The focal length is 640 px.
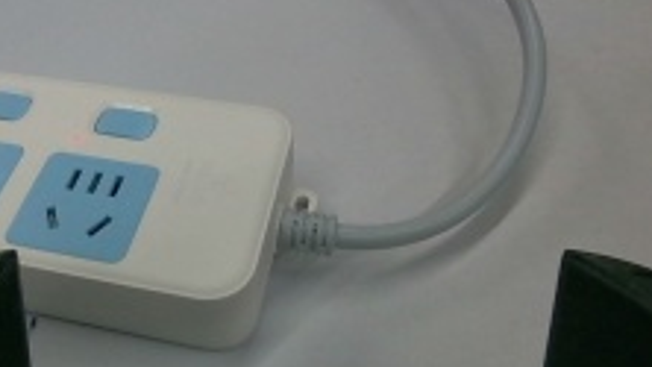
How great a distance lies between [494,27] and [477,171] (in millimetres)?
87

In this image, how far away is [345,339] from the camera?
186 millimetres

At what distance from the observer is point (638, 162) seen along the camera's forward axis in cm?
24.3

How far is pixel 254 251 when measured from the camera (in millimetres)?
169

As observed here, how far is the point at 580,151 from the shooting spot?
0.245 meters

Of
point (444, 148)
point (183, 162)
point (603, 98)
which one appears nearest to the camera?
point (183, 162)

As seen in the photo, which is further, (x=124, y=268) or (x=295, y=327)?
(x=295, y=327)

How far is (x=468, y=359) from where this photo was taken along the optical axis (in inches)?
7.27

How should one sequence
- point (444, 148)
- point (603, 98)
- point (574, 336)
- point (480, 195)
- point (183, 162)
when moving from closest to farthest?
point (574, 336), point (183, 162), point (480, 195), point (444, 148), point (603, 98)

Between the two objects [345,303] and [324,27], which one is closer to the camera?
[345,303]

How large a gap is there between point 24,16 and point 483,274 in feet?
0.719

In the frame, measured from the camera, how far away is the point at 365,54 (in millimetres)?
273

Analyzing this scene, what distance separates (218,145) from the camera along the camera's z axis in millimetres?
189

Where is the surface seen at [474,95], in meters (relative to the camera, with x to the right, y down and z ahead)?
(0.056, -0.033, 0.261)

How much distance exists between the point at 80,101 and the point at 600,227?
17.3 centimetres

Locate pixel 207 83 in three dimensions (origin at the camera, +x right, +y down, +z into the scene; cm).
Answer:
(-4.8, -3.9, 25.3)

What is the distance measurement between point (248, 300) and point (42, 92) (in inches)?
3.83

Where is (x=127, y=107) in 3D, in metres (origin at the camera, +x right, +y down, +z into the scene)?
(-0.061, -0.024, 0.193)

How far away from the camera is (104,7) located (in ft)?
0.919

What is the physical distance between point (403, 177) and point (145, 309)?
105 millimetres

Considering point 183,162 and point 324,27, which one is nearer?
point 183,162

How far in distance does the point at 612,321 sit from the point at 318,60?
19.5 centimetres

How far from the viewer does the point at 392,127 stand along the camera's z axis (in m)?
0.244
